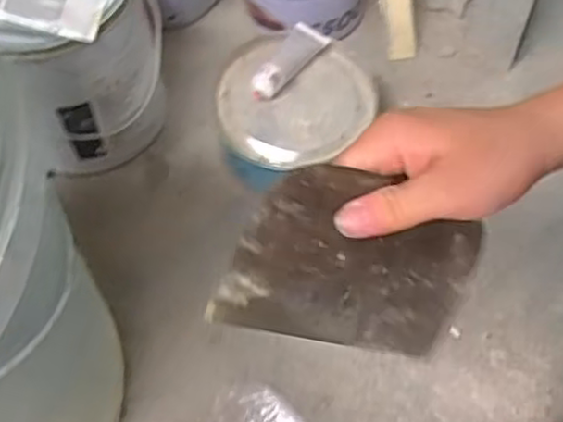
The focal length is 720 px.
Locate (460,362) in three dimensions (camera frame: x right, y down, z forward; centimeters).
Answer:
(14.8, 12.5, 59.9)

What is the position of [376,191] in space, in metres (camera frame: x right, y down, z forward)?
(0.051, -0.011, 0.386)

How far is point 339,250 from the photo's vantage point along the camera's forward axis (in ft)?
1.315

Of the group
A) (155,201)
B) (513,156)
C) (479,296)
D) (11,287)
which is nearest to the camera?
(11,287)

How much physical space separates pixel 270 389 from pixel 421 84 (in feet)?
1.178

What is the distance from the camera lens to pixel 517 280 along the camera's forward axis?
0.631 metres

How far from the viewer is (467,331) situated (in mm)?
609

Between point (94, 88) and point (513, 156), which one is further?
point (94, 88)

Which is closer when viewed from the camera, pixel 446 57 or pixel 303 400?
pixel 303 400

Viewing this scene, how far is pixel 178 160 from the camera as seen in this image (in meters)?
0.702

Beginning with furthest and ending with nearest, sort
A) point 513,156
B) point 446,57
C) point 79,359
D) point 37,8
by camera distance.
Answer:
point 446,57 → point 37,8 → point 79,359 → point 513,156

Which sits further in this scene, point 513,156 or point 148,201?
point 148,201

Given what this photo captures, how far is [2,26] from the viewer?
0.563m

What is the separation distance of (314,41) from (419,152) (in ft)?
1.127

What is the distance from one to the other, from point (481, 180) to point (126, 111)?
1.259 feet

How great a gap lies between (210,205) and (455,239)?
0.302 m

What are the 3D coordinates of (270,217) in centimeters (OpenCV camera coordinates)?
(-0.5, 0.3, 37.5)

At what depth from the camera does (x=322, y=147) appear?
646 mm

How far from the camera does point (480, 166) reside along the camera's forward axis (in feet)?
1.184

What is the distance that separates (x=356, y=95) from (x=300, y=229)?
0.317 meters

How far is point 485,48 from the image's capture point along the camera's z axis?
74.7 centimetres

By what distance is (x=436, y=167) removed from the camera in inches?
14.37

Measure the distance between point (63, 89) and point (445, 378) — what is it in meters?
0.400
